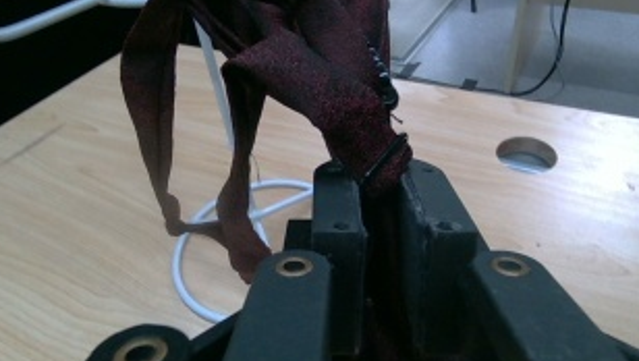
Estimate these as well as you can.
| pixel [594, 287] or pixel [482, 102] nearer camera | Pixel [594, 287]. |
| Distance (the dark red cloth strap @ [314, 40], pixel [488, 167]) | 0.296 m. |
